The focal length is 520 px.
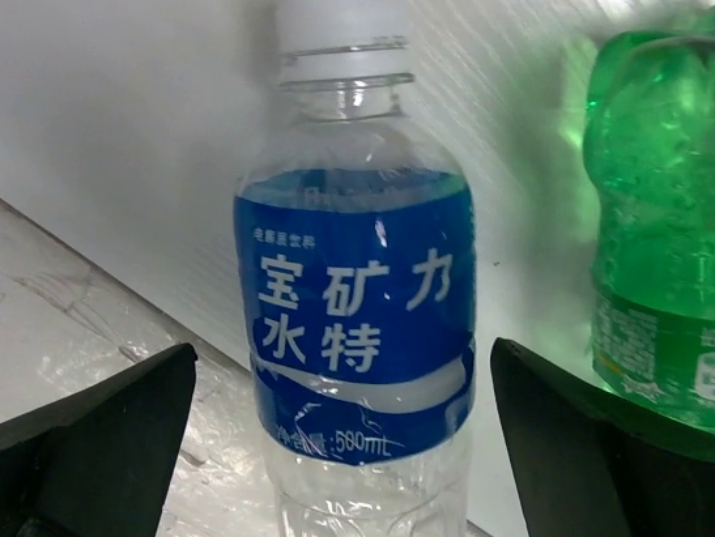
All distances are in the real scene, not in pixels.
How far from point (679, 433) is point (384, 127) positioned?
10.5 cm

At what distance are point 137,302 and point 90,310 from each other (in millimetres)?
18

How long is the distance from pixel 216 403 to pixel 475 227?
0.12 metres

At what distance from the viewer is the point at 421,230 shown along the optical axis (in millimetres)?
110

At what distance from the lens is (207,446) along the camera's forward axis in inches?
8.49

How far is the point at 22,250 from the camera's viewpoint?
0.17m

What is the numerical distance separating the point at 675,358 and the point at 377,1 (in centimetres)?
12.0

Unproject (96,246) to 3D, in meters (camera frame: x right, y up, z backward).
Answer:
(-0.088, 0.007, -0.174)

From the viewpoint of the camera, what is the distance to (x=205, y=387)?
0.20 meters

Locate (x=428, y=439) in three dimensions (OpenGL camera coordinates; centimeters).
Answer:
(1.7, -4.2, -12.6)

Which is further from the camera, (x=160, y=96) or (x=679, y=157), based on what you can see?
(x=160, y=96)

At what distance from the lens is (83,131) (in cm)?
15.7

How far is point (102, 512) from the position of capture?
0.312 ft

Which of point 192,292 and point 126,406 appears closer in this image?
point 126,406

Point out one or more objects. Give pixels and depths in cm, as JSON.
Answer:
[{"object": "green bottle", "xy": [685, 231], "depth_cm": 11.9}]

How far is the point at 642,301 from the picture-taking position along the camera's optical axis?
13.0 cm

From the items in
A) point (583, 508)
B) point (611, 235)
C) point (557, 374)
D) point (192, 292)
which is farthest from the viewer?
point (192, 292)

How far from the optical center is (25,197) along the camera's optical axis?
0.17 m
